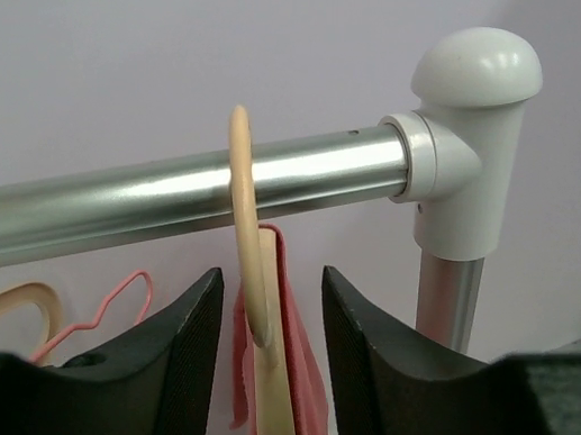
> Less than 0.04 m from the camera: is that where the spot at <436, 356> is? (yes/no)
no
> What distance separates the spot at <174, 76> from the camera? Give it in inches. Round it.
13
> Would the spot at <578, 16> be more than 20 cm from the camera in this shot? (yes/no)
yes
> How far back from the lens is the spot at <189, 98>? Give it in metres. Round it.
0.33
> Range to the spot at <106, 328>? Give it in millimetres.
401
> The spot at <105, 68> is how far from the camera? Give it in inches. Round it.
12
